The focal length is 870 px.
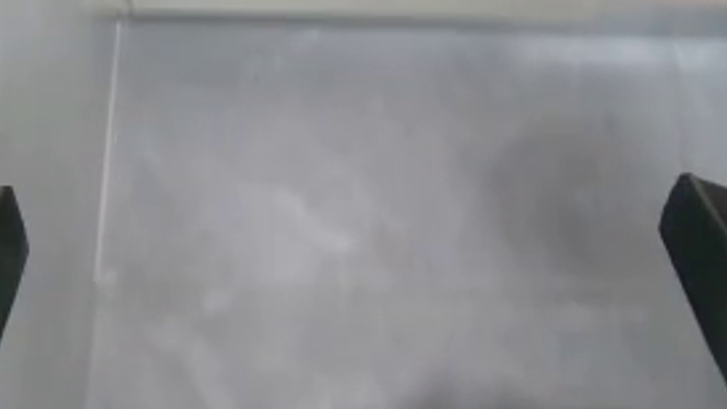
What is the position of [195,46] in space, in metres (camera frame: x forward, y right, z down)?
(0.841, -0.165, -0.153)

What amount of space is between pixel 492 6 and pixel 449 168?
0.161 m

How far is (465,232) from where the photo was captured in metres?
0.813

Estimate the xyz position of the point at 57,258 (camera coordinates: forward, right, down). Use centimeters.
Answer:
(64.2, -23.4, 4.1)

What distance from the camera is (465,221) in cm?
81.7

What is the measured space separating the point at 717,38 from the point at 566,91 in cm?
16.6

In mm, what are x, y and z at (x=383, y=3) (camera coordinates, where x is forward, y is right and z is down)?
(728, 15, -165)

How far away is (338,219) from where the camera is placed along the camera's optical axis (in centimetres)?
80.7

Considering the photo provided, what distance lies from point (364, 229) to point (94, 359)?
0.272 m

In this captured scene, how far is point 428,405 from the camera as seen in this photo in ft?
2.502

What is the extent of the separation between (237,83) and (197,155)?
0.268 ft

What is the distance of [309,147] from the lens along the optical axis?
2.704 feet

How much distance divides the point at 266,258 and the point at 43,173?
243mm

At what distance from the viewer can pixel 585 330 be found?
794mm

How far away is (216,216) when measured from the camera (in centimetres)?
79.7

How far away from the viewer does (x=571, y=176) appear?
0.839m

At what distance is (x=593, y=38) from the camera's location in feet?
2.898

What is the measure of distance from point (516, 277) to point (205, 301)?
283mm
